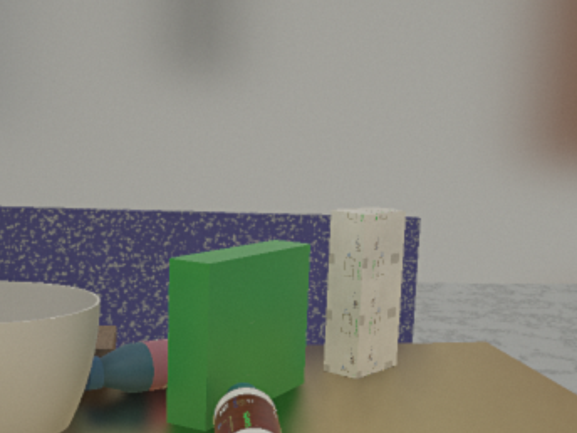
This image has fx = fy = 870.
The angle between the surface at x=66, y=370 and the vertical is 11°.
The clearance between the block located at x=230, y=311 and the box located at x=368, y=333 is 50 millimeters.
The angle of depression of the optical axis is 6°.
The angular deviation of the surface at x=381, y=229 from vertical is 0°.
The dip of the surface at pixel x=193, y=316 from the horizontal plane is 90°.
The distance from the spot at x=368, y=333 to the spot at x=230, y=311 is 212 millimeters.
